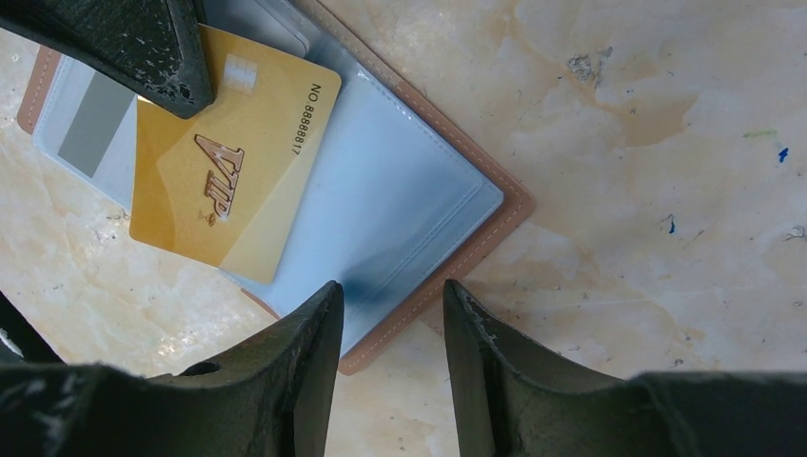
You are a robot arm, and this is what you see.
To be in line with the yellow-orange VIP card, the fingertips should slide 5.4 centimeters to the left.
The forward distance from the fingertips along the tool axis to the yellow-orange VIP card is 2.3 centimeters.
